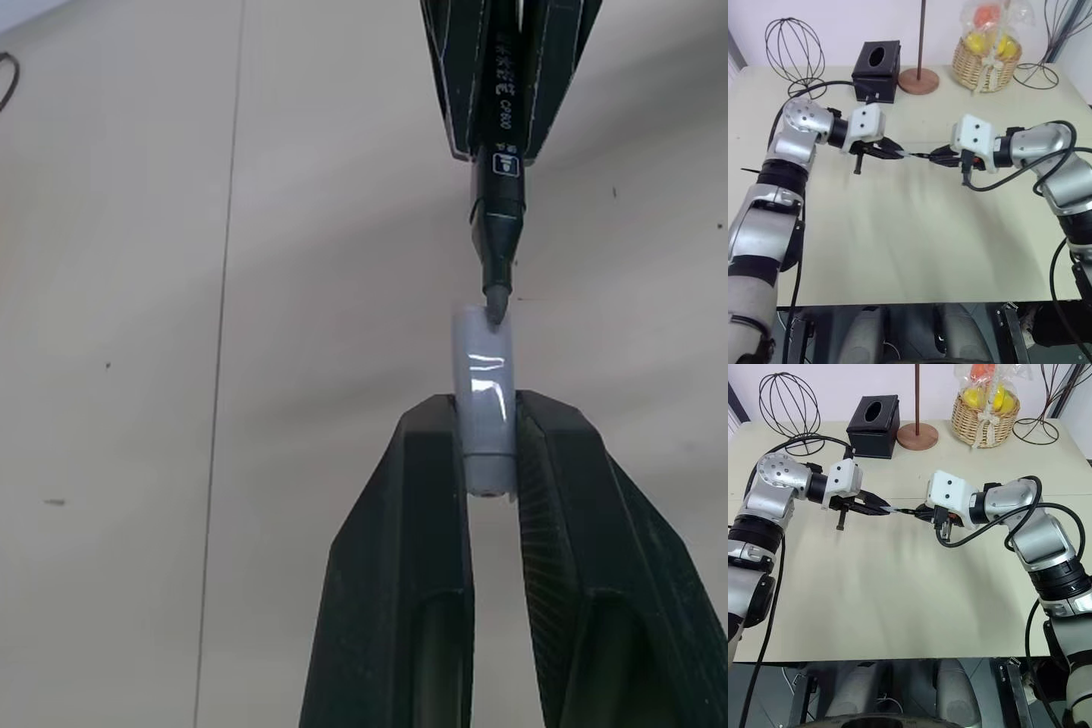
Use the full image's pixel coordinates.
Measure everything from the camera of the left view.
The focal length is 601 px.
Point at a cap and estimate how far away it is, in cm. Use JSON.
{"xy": [485, 397], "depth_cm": 9.4}
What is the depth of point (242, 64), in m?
0.387
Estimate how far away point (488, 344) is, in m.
0.097
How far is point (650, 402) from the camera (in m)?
0.198
